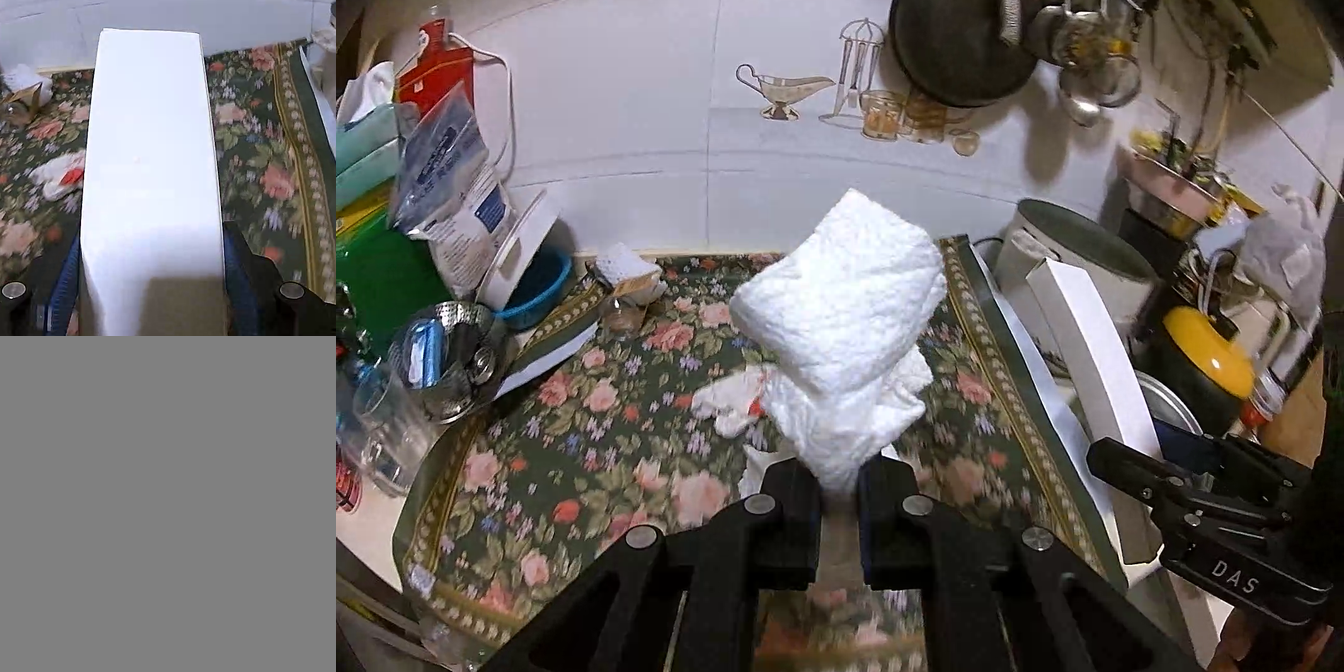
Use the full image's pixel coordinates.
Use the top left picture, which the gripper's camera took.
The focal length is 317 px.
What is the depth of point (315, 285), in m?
0.28
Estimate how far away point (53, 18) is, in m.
0.59
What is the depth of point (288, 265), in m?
0.31
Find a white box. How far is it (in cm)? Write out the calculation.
Location: (152, 182)
Edges: (82, 214), (221, 212)
Apparent size = √((221 − 82)² + (214 − 212)²) = 139 px
Real size ≈ 5.0 cm
Depth = focal length × real size / apparent size = 317 × 5.0 / 139 = 11.4 cm
